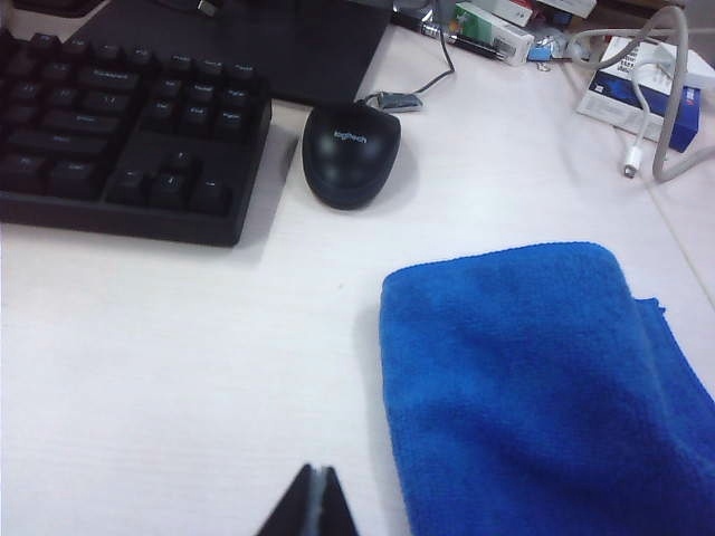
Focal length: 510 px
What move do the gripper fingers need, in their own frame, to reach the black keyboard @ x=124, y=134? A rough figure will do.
Left: 127 millimetres, up: 8 millimetres, forward: 217 millimetres.
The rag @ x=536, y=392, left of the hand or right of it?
Right.
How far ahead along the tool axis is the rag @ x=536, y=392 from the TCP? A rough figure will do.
79 millimetres.
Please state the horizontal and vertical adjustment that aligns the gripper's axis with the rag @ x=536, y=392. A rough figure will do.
Right: 72 millimetres, down: 53 millimetres.
